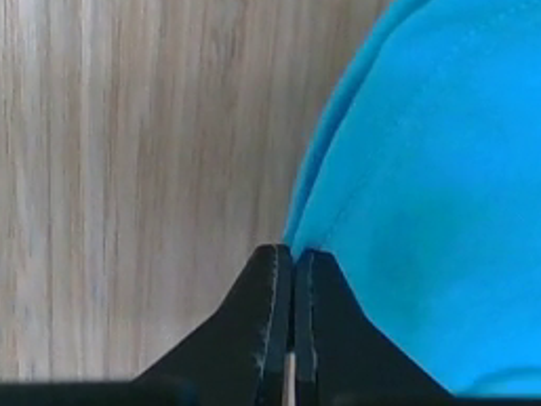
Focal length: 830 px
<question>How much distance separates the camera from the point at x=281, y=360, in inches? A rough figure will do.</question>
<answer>around 4 in</answer>
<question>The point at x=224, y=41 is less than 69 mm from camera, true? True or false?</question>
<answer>false</answer>
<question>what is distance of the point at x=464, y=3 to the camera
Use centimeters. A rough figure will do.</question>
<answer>around 14 cm</answer>
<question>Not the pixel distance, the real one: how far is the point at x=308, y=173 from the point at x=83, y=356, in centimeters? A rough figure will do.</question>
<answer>around 6 cm</answer>
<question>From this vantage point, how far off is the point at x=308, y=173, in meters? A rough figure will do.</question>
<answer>around 0.15 m</answer>
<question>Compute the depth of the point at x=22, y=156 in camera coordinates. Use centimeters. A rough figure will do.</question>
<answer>around 15 cm</answer>
